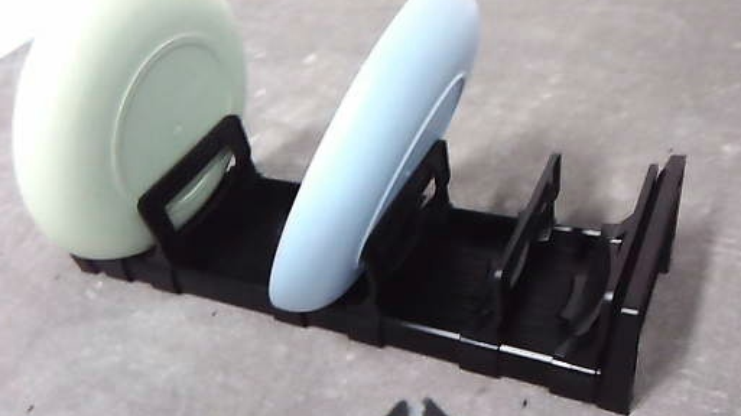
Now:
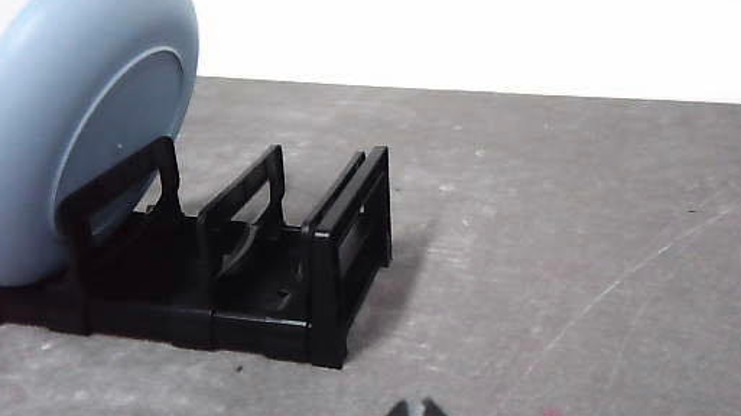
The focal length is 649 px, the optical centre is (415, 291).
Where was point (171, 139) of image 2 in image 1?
[444, 141]
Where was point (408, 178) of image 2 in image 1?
[681, 133]
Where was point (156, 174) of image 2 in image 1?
[432, 178]
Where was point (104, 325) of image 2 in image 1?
[397, 340]
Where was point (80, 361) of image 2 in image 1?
[381, 379]
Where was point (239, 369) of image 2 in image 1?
[524, 403]
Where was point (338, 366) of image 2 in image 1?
[625, 412]
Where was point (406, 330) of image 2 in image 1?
[696, 367]
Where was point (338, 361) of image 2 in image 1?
[625, 407]
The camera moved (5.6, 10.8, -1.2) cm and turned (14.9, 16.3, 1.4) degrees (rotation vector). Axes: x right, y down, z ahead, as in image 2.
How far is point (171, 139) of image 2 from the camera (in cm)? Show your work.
Match in image 1: (444, 141)
Lens distortion: small
With the camera's turn undone = (444, 141) rotated by (-14.9, -16.3, -1.4) degrees = (255, 313)
Parallax in y = 313 − 139 = 174 px
Pixels from centre = 313 − 291 = 22 px
Depth = (focal length × move down − pixels from centre × move ahead) / parallax = (649 × 10.8 − 22 × (-1.2)) / 174 = (7009.2 − (-26.4)) / 174 = 7035.6 / 174 = 40.4 cm
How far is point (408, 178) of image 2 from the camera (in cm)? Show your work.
Match in image 1: (681, 133)
Lens distortion: small
With the camera's turn undone = (681, 133) rotated by (-14.9, -16.3, -1.4) degrees = (476, 307)
Parallax in y = 307 − 178 = 129 px
Pixels from centre = 307 − 291 = 16 px
Depth = (focal length × move down − pixels from centre × move ahead) / parallax = (649 × 10.8 − 16 × (-1.2)) / 129 = (7009.2 − (-19.2)) / 129 = 7028.4 / 129 = 54.5 cm
